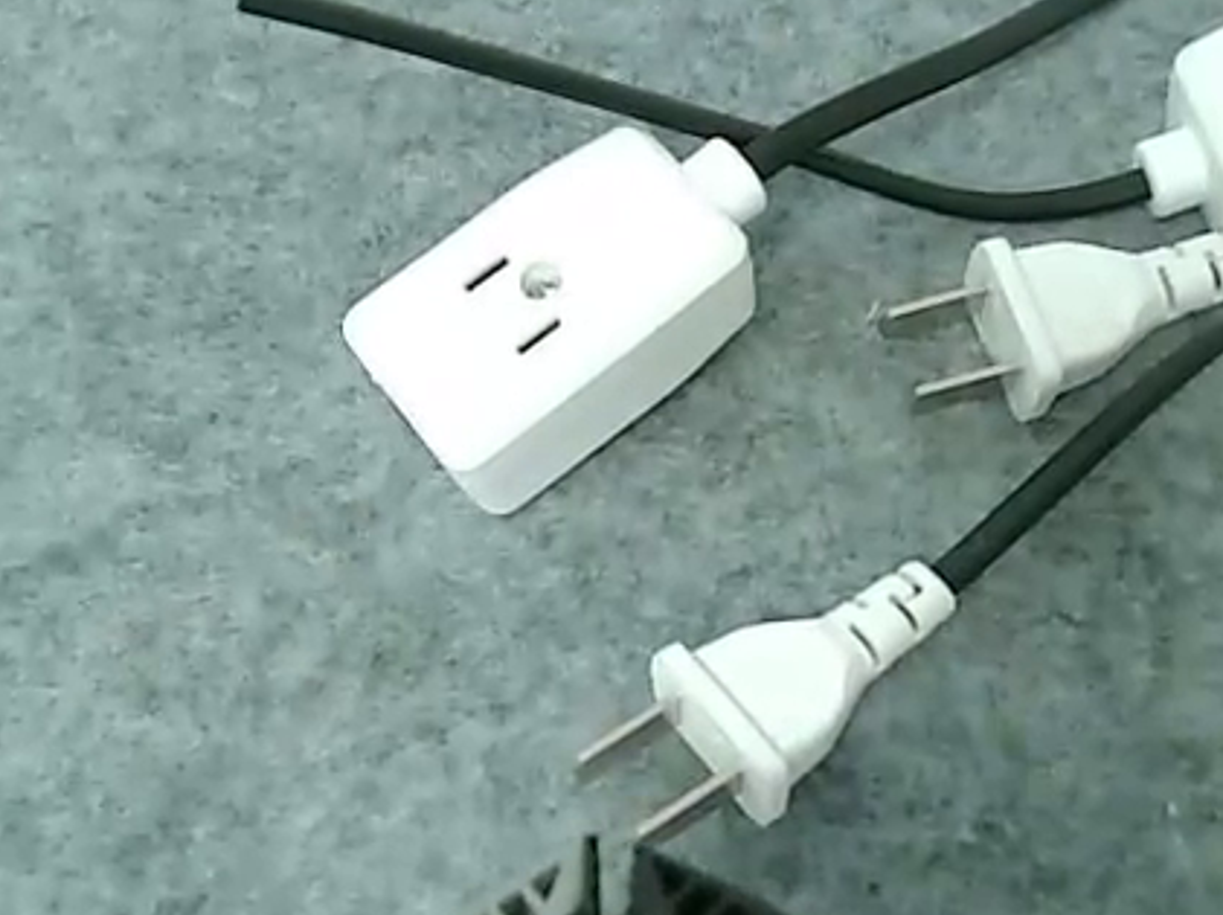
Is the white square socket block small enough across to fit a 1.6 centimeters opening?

no

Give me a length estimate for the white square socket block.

It comes to about 4.4 centimeters.

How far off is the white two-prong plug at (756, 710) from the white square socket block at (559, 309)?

It comes to 5.1 centimeters.

